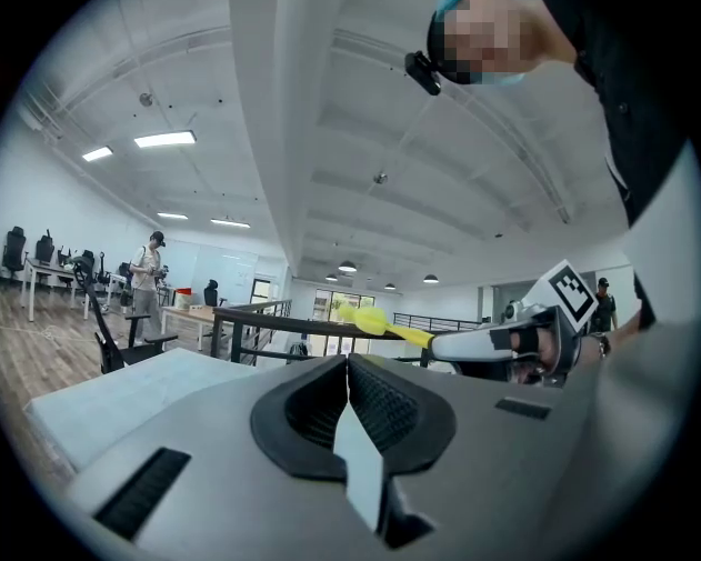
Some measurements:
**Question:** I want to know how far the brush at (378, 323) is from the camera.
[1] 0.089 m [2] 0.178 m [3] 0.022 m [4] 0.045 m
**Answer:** 2

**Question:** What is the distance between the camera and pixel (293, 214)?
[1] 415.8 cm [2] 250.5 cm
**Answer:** 2

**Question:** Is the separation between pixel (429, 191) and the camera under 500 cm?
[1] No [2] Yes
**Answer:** 2

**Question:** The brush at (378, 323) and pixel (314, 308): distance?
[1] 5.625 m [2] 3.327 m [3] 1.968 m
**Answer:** 1

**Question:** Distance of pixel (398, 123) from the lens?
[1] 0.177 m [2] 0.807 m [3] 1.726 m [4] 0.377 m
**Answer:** 3

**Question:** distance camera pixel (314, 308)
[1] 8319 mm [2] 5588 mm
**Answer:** 2

